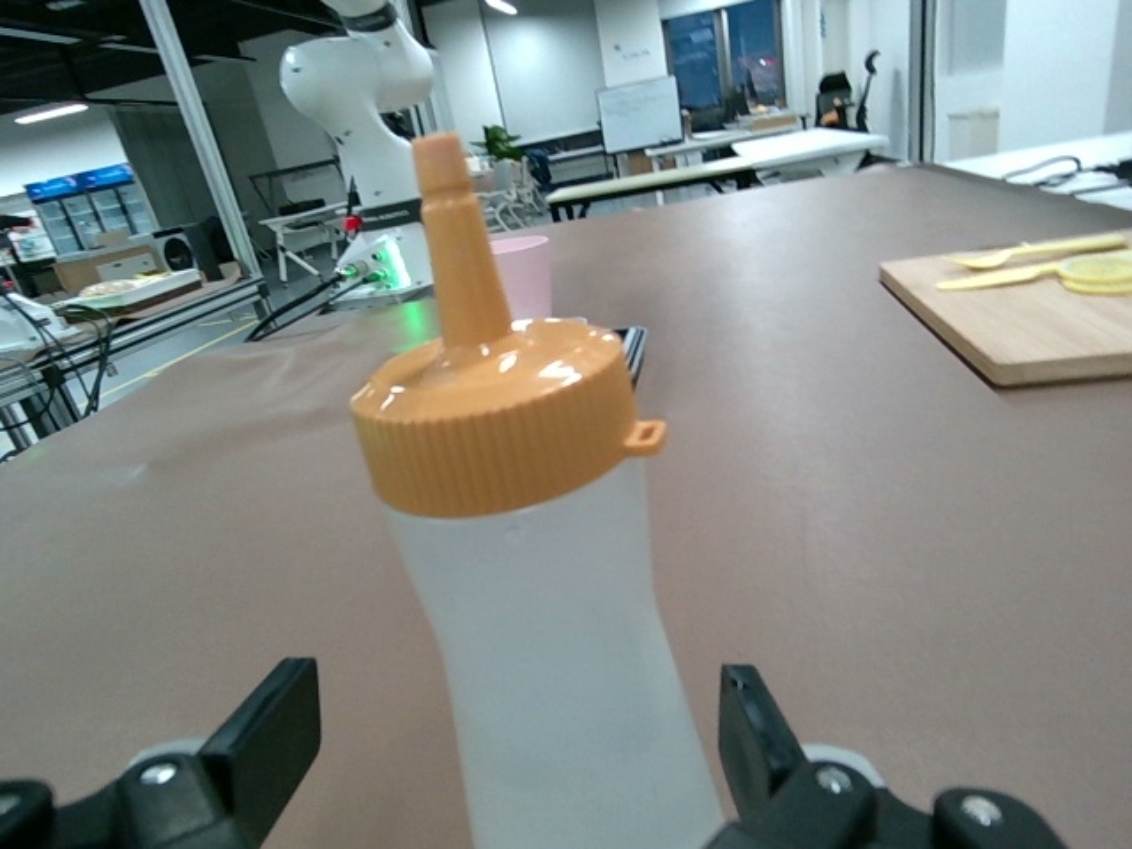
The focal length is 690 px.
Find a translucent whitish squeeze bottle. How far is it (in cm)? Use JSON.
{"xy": [504, 441], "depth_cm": 10.9}
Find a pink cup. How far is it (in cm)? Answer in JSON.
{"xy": [520, 255], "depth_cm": 55.0}
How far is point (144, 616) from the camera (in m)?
0.370
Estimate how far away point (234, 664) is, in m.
0.316
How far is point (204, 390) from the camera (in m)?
0.807
